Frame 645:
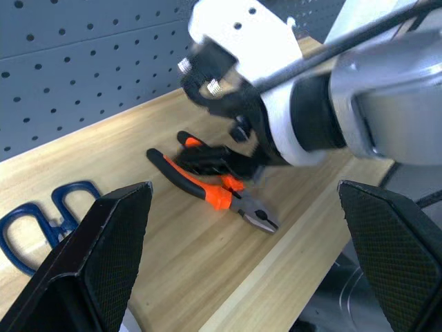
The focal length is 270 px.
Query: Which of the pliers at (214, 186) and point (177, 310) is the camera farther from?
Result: pliers at (214, 186)
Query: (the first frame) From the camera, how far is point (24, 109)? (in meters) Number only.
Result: 0.262
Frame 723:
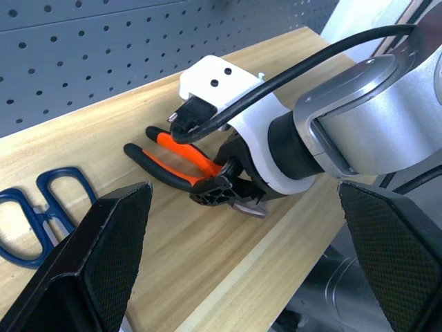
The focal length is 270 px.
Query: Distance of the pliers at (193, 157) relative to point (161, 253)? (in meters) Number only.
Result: 0.097
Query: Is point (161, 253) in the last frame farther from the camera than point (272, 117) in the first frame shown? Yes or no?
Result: Yes
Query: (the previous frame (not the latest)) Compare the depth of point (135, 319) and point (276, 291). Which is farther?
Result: point (276, 291)
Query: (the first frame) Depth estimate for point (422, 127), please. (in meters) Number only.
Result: 0.124
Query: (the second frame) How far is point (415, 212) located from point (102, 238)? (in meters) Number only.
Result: 0.081
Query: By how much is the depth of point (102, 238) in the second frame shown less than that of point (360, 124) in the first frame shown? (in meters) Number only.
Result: 0.075
